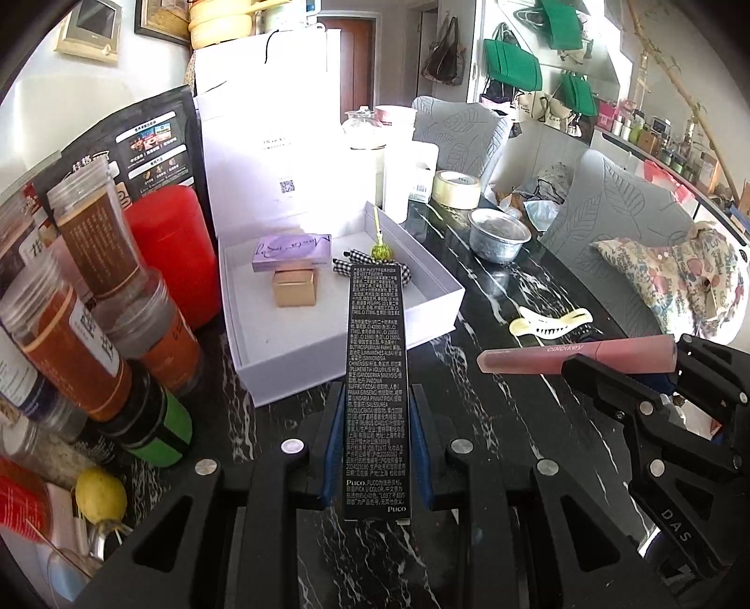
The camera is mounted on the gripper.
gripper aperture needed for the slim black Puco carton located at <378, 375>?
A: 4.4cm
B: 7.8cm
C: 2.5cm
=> C
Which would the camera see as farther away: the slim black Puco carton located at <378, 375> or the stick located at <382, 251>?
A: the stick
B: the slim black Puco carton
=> A
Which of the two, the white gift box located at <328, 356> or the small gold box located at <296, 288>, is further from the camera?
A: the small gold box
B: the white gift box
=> A
